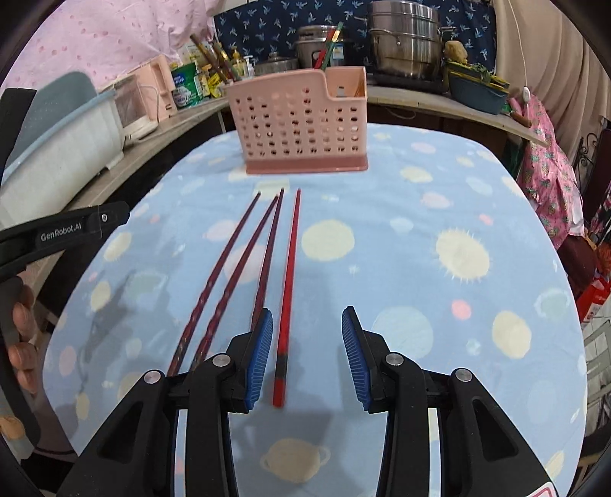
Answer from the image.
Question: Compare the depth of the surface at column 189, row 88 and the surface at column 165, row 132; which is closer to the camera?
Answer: The surface at column 165, row 132 sits closer.

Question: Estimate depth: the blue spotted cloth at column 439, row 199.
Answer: That's 25.6cm.

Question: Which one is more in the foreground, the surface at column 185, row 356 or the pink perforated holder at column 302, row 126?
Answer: I'd say the surface at column 185, row 356.

